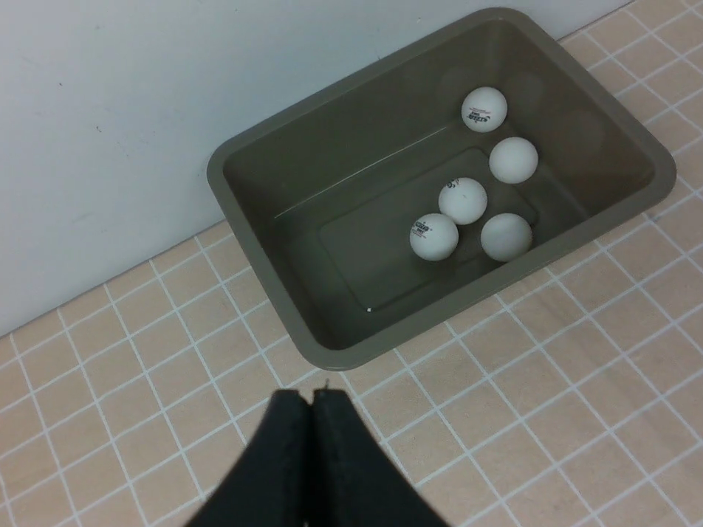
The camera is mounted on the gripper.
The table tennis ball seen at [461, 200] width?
~3.9 cm

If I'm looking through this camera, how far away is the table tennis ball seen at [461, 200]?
~55.5 cm

